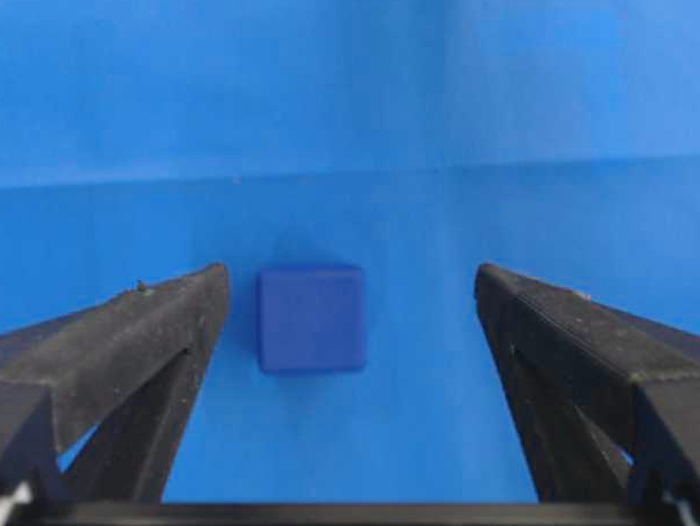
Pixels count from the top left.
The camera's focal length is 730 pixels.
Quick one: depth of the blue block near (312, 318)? The depth is 26.9 centimetres.
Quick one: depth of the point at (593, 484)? The depth is 12.3 centimetres.
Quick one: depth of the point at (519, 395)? The depth is 13.8 centimetres.
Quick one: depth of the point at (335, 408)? The depth is 30.9 centimetres.
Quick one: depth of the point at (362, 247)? The depth is 30.9 centimetres.
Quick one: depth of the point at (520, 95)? The depth is 31.3 centimetres.
